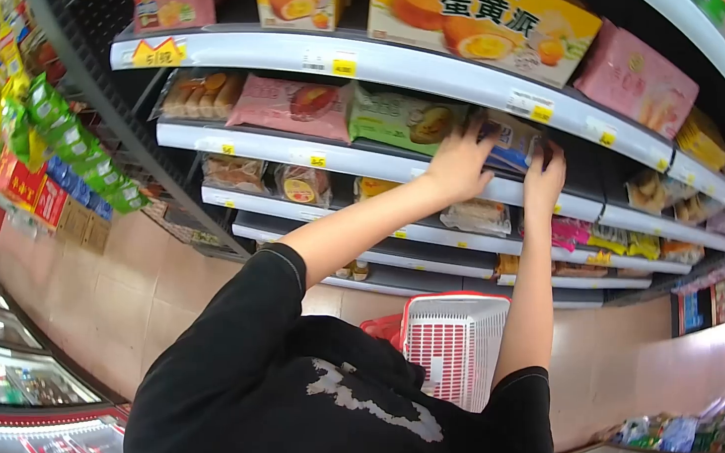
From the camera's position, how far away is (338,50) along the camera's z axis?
284 millimetres

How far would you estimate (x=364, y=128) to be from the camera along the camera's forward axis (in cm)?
44.0

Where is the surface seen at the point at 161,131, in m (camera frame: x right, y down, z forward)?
(-0.384, -0.168, 0.466)

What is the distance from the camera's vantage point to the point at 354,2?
0.978 ft

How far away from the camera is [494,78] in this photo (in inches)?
10.97

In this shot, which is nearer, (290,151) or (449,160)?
(449,160)

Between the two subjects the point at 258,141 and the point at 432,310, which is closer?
the point at 258,141

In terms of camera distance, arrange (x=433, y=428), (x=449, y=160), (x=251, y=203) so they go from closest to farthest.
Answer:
(x=433, y=428), (x=449, y=160), (x=251, y=203)

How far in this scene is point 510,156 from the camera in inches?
15.82

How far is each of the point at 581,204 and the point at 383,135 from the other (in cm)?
39.5

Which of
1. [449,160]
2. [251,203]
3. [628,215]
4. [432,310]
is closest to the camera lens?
[449,160]

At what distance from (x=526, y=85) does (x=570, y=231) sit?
0.482 metres

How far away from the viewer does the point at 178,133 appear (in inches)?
18.36

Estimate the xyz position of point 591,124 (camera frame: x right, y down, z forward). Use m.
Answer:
(0.283, -0.120, 0.284)

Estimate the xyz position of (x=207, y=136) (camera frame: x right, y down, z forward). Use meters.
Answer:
(-0.271, -0.150, 0.466)

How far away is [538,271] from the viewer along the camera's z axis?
0.353m

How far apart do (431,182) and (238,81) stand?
1.174ft

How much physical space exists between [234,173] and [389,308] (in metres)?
0.990

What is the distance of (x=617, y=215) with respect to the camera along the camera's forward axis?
456 millimetres

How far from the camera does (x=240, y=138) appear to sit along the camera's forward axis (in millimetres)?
465

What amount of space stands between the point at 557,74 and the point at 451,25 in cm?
13.3

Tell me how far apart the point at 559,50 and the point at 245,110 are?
438mm
